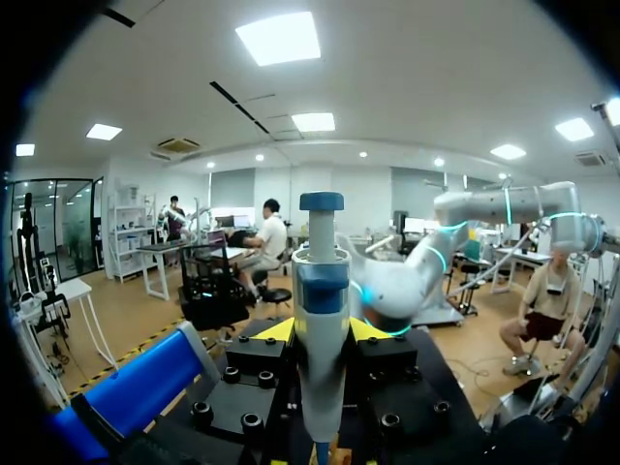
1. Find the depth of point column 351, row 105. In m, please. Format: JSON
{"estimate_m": 2.26}
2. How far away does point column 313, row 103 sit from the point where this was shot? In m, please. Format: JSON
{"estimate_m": 2.23}
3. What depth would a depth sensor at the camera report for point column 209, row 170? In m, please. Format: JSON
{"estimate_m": 5.14}
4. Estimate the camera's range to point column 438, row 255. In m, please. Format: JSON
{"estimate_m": 0.44}
